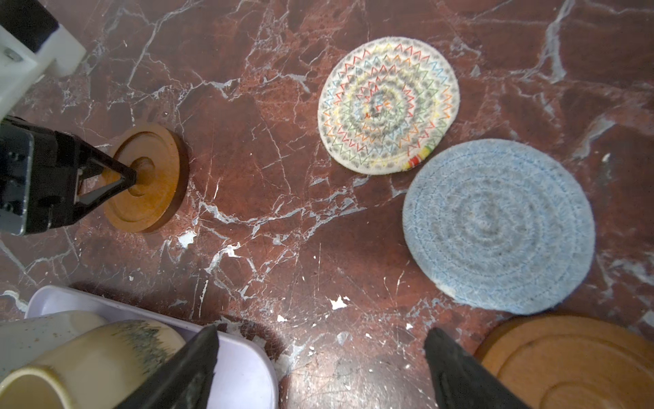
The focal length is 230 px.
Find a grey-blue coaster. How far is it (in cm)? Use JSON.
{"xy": [498, 222], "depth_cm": 15.2}
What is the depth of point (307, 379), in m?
0.177
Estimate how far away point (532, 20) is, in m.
0.166
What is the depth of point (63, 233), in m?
0.276
